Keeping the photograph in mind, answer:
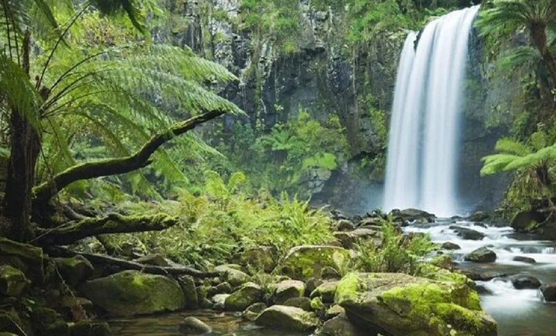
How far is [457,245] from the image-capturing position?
837 centimetres

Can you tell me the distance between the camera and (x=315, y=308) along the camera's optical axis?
4.20m

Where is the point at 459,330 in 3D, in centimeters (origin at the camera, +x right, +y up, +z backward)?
(112, -100, -325)

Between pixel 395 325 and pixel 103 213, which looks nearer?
pixel 395 325

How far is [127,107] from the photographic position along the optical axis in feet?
14.3

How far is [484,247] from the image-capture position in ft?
25.4

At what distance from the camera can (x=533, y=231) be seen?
9.80 metres

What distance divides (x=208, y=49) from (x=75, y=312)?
17653 millimetres

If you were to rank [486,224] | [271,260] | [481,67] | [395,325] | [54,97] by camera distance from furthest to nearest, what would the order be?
[481,67]
[486,224]
[271,260]
[54,97]
[395,325]

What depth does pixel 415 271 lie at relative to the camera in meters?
4.64

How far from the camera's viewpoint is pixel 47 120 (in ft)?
13.7

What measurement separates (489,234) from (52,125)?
27.0 feet

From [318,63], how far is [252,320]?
16655mm

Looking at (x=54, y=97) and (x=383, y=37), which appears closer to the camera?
(x=54, y=97)

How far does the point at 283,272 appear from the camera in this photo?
5.41 meters

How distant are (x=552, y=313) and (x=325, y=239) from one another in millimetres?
2954

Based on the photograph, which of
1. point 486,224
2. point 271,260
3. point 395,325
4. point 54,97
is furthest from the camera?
point 486,224

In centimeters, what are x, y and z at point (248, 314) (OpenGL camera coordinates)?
(-24, -121, -434)

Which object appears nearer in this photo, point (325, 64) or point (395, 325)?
point (395, 325)

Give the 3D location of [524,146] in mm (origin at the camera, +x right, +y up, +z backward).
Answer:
(4763, 423, -10148)

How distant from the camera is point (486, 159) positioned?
32.8ft

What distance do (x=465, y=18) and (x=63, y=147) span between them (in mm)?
15386

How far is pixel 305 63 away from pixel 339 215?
753 centimetres
